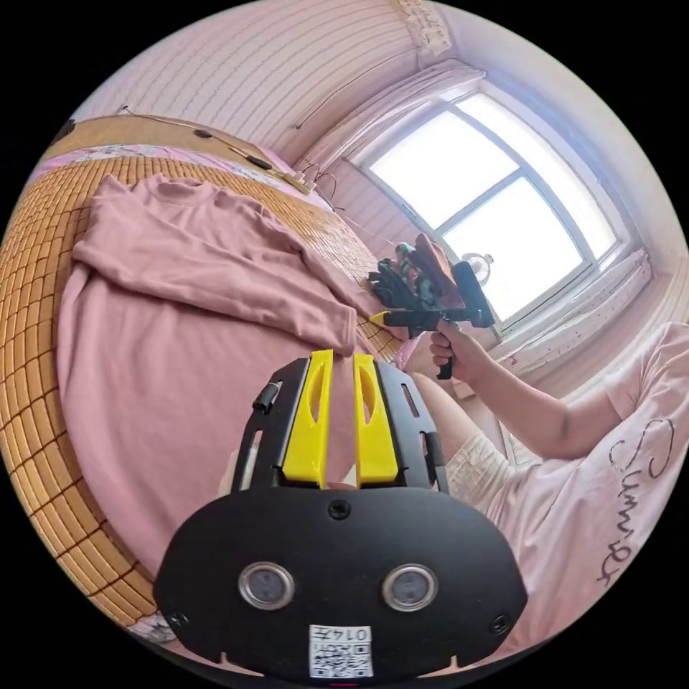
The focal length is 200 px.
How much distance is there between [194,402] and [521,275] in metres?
2.084

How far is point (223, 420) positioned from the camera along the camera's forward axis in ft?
0.532

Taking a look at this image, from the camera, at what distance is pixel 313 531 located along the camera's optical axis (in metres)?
0.040

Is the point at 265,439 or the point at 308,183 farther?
the point at 308,183

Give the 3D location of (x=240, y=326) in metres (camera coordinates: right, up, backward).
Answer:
(-0.134, 0.033, -0.234)

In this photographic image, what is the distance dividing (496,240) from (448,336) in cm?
172.0

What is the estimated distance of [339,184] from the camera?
147.8 centimetres

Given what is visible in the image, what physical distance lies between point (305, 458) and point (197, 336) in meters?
0.197

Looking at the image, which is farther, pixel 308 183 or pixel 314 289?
pixel 308 183

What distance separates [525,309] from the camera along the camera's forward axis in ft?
4.307

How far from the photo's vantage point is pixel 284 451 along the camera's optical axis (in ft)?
0.216

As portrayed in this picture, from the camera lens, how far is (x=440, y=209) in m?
1.389

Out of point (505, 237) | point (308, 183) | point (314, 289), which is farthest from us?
point (505, 237)

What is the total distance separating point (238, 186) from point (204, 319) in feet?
1.811

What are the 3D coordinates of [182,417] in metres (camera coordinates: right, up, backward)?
(-0.142, -0.056, -0.135)

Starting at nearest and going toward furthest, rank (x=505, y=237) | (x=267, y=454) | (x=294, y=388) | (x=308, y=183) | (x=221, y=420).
(x=267, y=454) < (x=294, y=388) < (x=221, y=420) < (x=308, y=183) < (x=505, y=237)

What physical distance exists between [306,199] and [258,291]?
906 millimetres

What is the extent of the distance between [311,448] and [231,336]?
201mm

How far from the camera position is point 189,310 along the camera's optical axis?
18.8 cm

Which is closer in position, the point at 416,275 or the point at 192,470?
the point at 192,470

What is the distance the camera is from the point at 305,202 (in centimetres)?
80.2

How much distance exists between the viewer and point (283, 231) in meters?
0.396

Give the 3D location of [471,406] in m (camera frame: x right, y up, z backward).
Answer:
(0.961, -0.418, -1.352)
